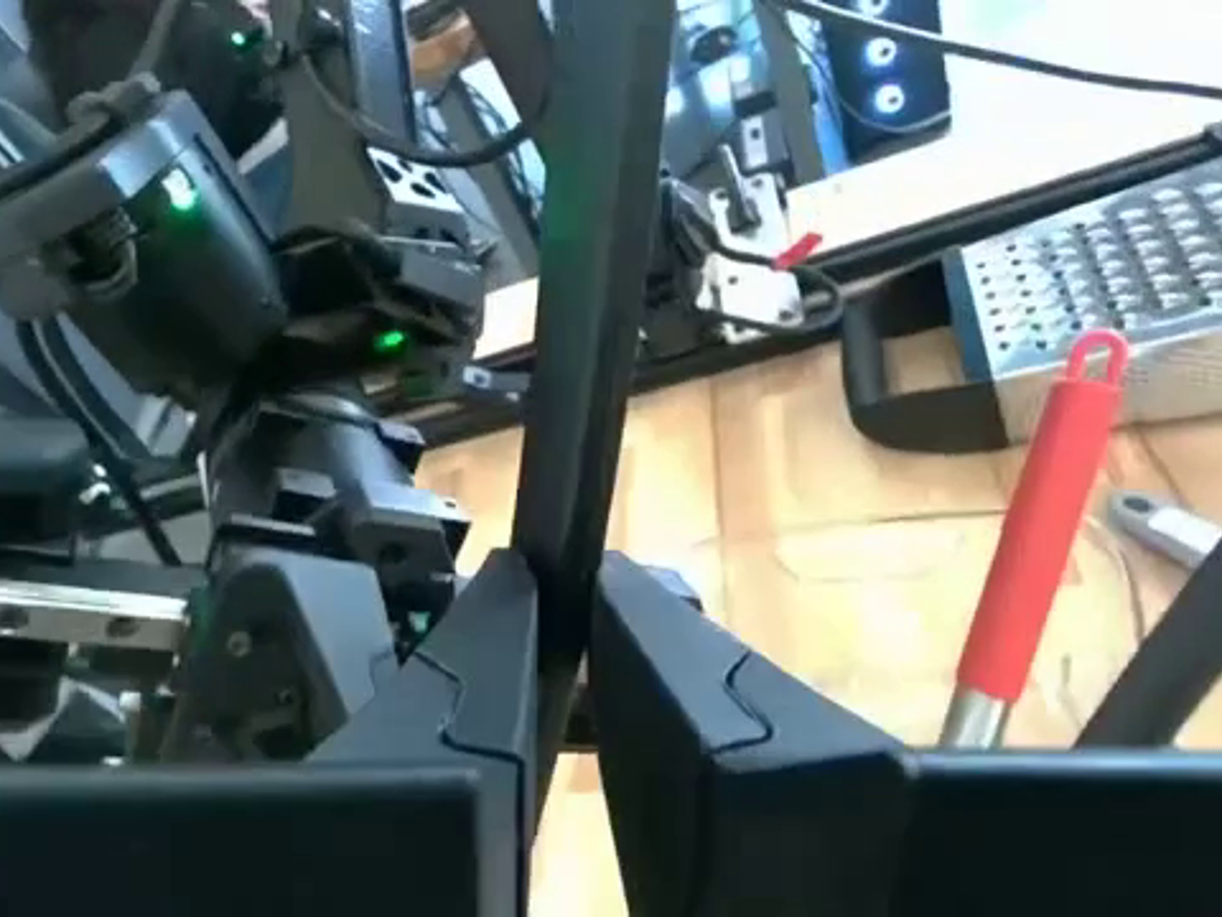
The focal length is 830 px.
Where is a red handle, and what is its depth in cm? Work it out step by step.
Pixel: (1083, 403)
Endpoints: (984, 691), (1106, 332)
Size in pixels = sqrt((1106 - 984)**2 + (691 - 332)**2) = 379 px
True size ~ 13.2 cm
Depth = focal length * true size / size in pixels = 830 * 13.2 / 379 = 28.9 cm
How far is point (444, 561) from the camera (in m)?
0.20
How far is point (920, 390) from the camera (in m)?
0.42
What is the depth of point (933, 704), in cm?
36.9
